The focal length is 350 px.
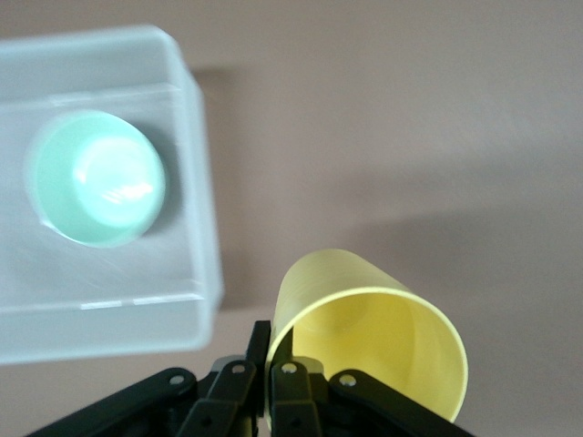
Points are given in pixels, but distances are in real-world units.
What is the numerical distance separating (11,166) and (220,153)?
217 mm

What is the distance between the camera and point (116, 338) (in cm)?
29.9

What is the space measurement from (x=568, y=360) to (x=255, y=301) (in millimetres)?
345

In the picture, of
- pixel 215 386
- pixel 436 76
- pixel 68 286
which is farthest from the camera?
pixel 68 286

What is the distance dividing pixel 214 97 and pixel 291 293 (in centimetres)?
25.7

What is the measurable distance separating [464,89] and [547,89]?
0.084 metres

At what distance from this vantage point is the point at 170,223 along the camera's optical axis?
0.364m

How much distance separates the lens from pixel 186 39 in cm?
34.6

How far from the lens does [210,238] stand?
34.1 cm

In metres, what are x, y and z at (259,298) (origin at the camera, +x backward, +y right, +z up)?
(-0.374, -0.037, -0.080)

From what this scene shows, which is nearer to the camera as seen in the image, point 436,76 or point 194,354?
point 436,76

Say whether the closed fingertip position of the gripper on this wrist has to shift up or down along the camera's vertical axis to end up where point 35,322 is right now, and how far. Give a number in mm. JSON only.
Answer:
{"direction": "down", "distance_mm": 39}

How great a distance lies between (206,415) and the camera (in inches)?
3.46

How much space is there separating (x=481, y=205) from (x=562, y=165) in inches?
3.59

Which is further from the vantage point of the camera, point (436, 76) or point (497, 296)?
point (497, 296)

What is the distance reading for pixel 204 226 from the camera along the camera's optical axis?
0.306 m

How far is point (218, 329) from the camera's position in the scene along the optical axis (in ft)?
1.240

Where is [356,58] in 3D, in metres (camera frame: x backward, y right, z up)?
(-0.347, 0.061, 0.162)

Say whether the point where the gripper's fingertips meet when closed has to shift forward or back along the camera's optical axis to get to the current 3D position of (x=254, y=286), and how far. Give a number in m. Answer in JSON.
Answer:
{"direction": "forward", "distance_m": 0.208}

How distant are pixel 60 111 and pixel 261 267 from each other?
0.844ft

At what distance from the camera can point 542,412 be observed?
386 mm

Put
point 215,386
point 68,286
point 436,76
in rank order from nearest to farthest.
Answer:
1. point 215,386
2. point 436,76
3. point 68,286

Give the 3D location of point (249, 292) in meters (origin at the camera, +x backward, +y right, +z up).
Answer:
(-0.373, -0.048, -0.074)

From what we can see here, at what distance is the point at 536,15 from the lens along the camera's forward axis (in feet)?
1.126

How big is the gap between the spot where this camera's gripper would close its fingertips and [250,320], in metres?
0.220

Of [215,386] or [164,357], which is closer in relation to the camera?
[215,386]

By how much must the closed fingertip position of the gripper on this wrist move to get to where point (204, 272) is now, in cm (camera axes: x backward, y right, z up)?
(-12.1, -6.2, 2.2)
